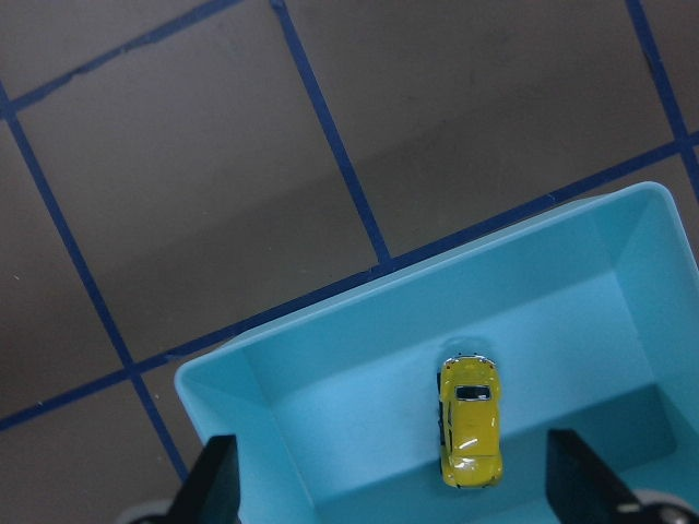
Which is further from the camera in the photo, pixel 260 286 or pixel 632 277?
pixel 260 286

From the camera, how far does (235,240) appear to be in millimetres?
416

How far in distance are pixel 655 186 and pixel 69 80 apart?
0.440 metres

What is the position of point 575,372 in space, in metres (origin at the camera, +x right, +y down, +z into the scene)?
(0.172, 0.090, 0.397)

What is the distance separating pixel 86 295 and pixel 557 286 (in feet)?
1.279

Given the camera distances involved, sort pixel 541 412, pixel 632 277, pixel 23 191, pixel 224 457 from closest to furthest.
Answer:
1. pixel 224 457
2. pixel 632 277
3. pixel 541 412
4. pixel 23 191

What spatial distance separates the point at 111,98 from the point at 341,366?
28.8 centimetres

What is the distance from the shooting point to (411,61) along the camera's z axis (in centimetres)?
38.6

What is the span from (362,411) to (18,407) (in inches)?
12.33

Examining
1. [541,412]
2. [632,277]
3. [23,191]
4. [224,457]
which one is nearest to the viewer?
[224,457]

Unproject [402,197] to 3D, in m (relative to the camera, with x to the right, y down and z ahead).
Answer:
(0.037, -0.049, 0.398)

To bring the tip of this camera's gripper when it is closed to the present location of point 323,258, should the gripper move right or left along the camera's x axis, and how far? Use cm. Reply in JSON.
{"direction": "left", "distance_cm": 3.7}

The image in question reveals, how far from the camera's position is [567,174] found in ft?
1.259

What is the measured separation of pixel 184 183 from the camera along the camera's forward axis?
0.415m

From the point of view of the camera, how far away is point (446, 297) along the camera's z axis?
396 millimetres

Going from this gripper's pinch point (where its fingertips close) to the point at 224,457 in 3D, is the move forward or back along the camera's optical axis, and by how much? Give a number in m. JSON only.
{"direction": "back", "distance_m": 0.028}

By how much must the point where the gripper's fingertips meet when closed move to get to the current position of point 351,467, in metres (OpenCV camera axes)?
(-0.015, 0.116, 0.264)

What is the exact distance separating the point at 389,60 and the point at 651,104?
0.650ft

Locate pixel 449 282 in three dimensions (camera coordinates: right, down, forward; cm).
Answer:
(7.3, 1.9, 39.5)

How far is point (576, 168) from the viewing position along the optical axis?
0.383 meters

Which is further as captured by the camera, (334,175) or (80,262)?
(80,262)

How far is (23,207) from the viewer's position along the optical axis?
0.430 m

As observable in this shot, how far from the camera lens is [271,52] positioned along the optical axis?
396 millimetres

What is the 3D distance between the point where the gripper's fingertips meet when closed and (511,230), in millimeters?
233

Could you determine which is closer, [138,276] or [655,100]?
[655,100]

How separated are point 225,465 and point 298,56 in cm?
33.8

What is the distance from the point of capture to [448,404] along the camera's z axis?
14.94 inches
